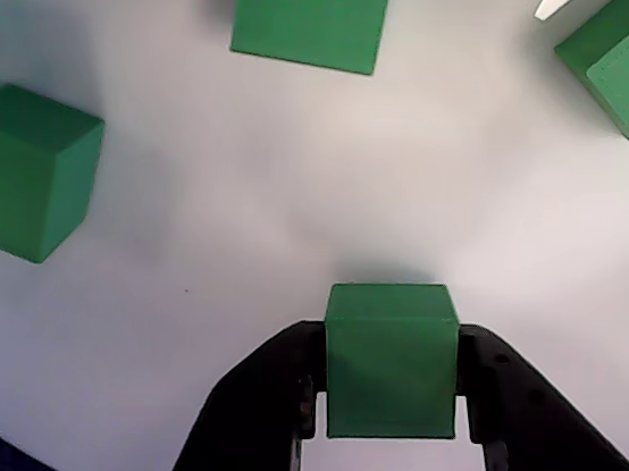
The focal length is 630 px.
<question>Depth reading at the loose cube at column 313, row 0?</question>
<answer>8.2cm.</answer>
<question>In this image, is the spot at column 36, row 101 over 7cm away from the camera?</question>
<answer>Yes.</answer>
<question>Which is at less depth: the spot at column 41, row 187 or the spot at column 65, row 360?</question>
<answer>The spot at column 41, row 187.</answer>
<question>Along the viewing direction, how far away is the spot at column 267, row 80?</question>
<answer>10.3cm.</answer>
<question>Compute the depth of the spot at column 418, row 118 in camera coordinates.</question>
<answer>10.2cm.</answer>
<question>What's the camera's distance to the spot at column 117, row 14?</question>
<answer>10.1cm.</answer>
